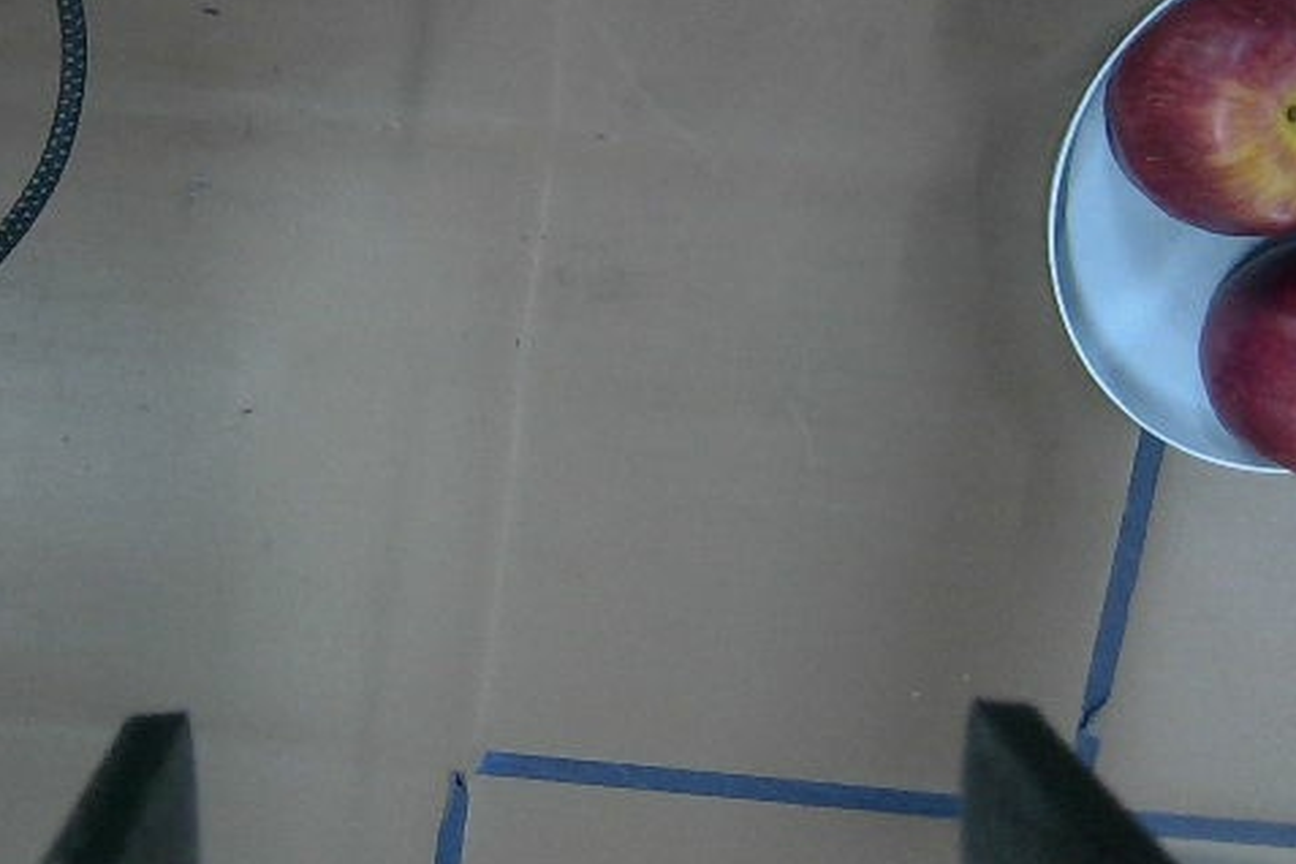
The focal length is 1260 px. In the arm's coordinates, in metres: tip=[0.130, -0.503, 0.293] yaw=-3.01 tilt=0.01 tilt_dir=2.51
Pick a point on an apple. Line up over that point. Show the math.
Apple: pixel (1224, 93)
Spot straight below the gripper: (511, 350)
Offset right in the image ≈ 0.211 m
Offset up in the image ≈ 0.083 m
Image right, in the arm's axes = (cos(yaw), sin(yaw)) = (cos(-3.01), sin(-3.01)) = (-0.991, -0.131)
Image up, in the arm's axes = (-sin(yaw), cos(yaw)) = (0.131, -0.991)
Move = offset right × image right + offset up × image up = 0.211 × (-0.991, -0.131) + 0.083 × (0.131, -0.991) = (-0.198, -0.110) m
New position = tip + move = (0.130, -0.503) + (-0.198, -0.110) = (-0.068, -0.613) m
Distance to move = √((-0.198)² + (-0.110)²) = 0.227 m
Lined up already (within 0.02 m)? 0.227 ≥ 0.02, so no
